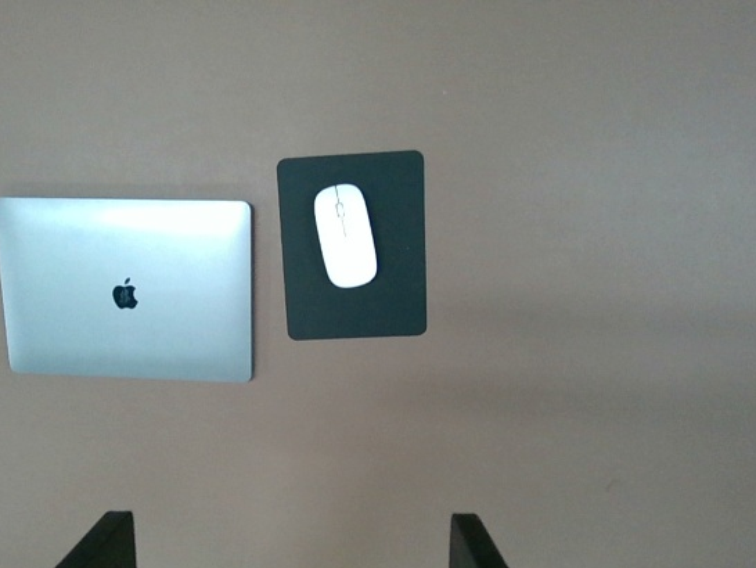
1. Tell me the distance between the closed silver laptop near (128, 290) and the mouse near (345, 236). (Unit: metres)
Around 0.265m, point to point.
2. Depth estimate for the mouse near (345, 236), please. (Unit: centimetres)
That's 59.1cm.
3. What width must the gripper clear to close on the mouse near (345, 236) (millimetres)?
Around 60mm across.
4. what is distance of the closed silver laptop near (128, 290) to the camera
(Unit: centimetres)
Roughly 63.4cm.
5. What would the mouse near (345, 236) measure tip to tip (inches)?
Maybe 4.4in.
